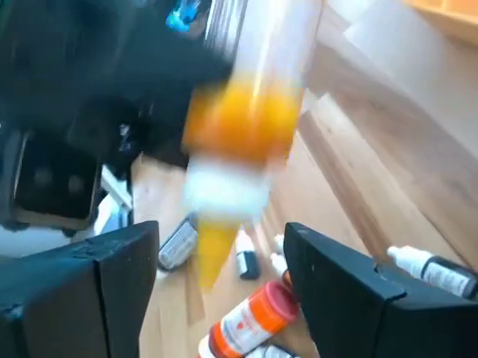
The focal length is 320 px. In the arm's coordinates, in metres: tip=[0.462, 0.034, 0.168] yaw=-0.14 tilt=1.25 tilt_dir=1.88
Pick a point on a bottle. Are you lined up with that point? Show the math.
Bottle: at (429, 268)
Spot straight below the gripper: (226, 234)
Offset right in the picture ≈ 0.011 m
Offset up in the picture ≈ 0.022 m, after correcting for the viewing angle (in raw pixels, the point is below the landing spot)
Picture right, in the arm's axes = (cos(yaw), sin(yaw)) = (cos(-0.14), sin(-0.14)) = (0.990, -0.140)
Picture up, in the arm's axes = (-sin(yaw), cos(yaw)) = (0.140, 0.990)
Move = offset right × picture right + offset up × picture up = 0.011 × (0.990, -0.140) + 0.022 × (0.140, 0.990) = (0.014, 0.020) m
New position = tip + move = (0.462, 0.034) + (0.014, 0.020) = (0.476, 0.054) m
Distance to move = √(0.014² + 0.020²) = 0.024 m
Lined up (within 0.02 m)? 0.024 ≥ 0.02, so no
